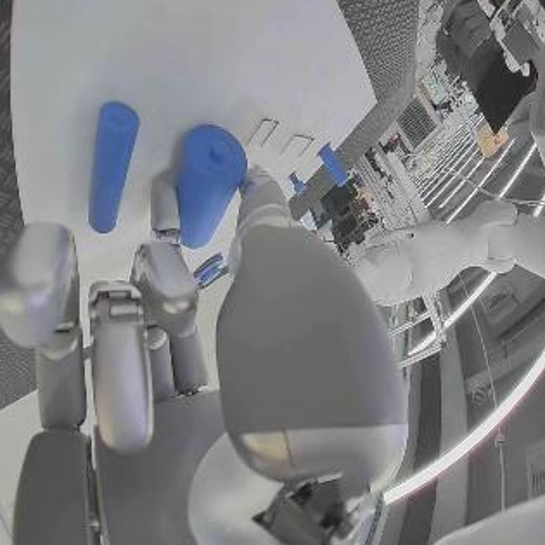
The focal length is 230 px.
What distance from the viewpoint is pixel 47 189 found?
6.0 cm

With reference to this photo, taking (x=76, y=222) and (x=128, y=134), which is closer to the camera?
(x=128, y=134)

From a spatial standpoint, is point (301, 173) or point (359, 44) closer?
point (359, 44)

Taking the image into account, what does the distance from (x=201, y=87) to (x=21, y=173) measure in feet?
0.258

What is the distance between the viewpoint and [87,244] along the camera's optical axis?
104 mm

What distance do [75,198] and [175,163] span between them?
5.5cm

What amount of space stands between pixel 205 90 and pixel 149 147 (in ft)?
0.109

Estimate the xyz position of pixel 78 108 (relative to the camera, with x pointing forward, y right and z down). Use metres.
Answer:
(0.050, -0.061, -0.044)

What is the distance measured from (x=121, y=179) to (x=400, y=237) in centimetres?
49.4

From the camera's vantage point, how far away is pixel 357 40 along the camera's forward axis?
0.472 feet

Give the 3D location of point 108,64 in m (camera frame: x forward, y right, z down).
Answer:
(0.048, -0.048, -0.052)

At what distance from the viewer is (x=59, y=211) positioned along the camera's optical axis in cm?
7.2

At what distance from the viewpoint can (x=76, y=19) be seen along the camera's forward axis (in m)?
0.031

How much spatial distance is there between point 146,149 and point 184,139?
0.070ft

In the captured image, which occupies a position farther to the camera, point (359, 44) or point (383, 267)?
point (383, 267)

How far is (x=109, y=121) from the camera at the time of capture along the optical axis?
5.4 centimetres

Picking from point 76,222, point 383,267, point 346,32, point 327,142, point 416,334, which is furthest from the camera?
point 416,334

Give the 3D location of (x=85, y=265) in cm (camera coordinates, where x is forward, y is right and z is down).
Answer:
(11.7, -11.8, -0.2)

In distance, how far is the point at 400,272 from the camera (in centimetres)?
42.5

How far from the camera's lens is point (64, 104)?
0.045 meters

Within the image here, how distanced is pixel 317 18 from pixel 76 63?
0.382ft

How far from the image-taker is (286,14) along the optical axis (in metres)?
0.082

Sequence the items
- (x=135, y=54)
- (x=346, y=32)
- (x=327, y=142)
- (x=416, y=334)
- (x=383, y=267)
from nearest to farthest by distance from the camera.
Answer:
(x=135, y=54) < (x=346, y=32) < (x=327, y=142) < (x=383, y=267) < (x=416, y=334)
